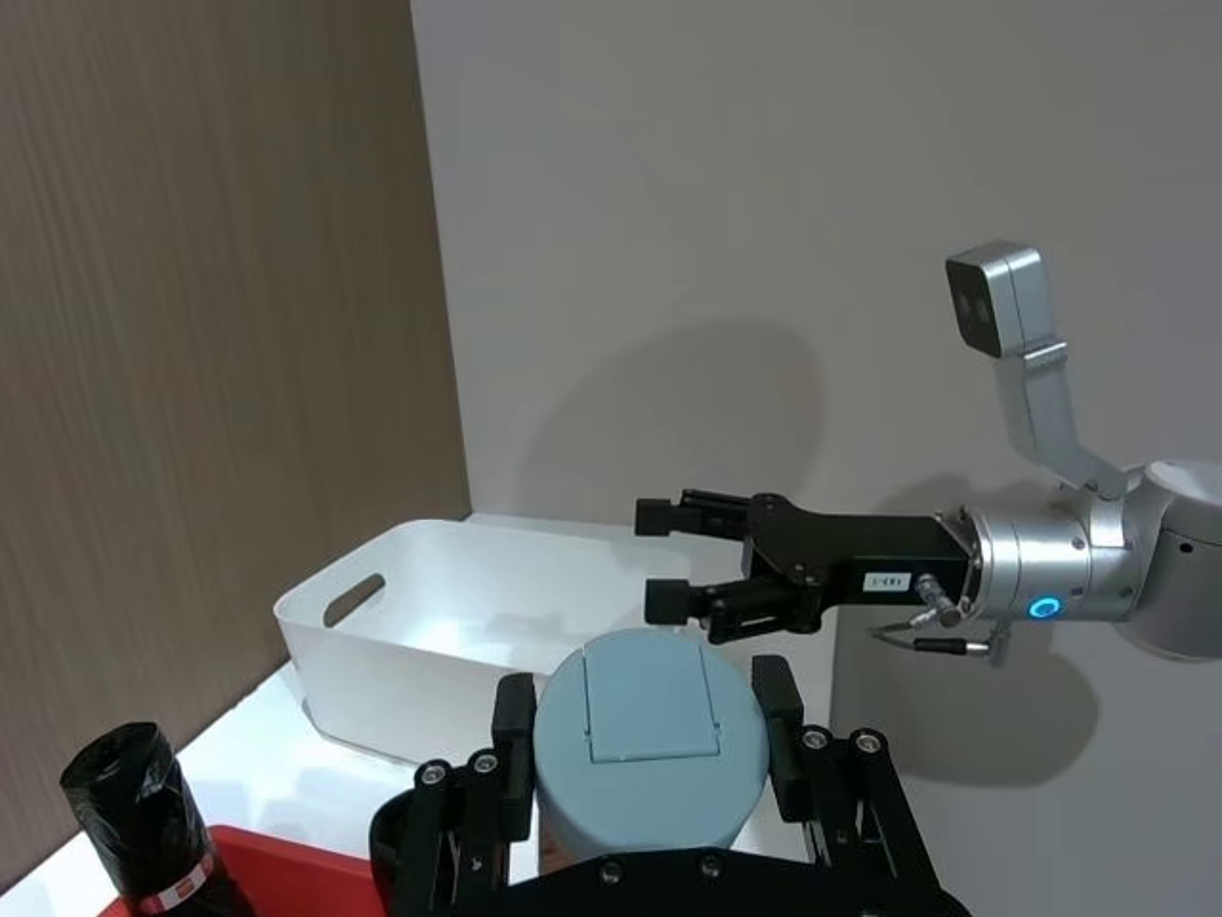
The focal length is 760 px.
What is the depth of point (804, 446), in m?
0.837
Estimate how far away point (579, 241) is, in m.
0.843
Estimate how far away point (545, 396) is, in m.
0.923
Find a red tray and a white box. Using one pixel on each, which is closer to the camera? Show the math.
Red tray: at (291, 879), depth ≈ 40.9 cm
White box: at (482, 602), depth ≈ 73.0 cm
Comparison: 40.9 < 73.0
Answer: red tray
